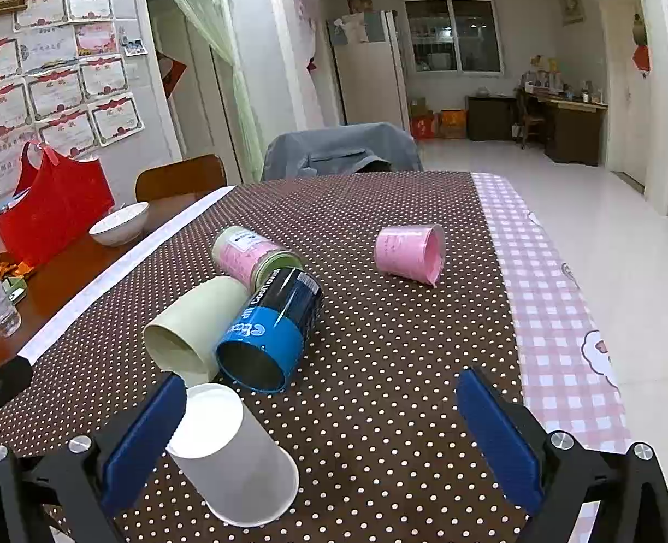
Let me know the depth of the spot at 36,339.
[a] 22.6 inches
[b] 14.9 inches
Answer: [b] 14.9 inches
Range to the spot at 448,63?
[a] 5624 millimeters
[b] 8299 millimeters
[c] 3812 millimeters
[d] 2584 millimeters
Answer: [c] 3812 millimeters
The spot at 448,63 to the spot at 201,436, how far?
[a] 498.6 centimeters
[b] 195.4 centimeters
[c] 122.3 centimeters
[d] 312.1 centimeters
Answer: [a] 498.6 centimeters
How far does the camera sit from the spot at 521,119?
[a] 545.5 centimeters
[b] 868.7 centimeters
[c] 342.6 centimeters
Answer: [c] 342.6 centimeters
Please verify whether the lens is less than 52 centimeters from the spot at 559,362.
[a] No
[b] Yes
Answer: [b] Yes
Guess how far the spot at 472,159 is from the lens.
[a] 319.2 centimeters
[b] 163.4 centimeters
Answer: [a] 319.2 centimeters
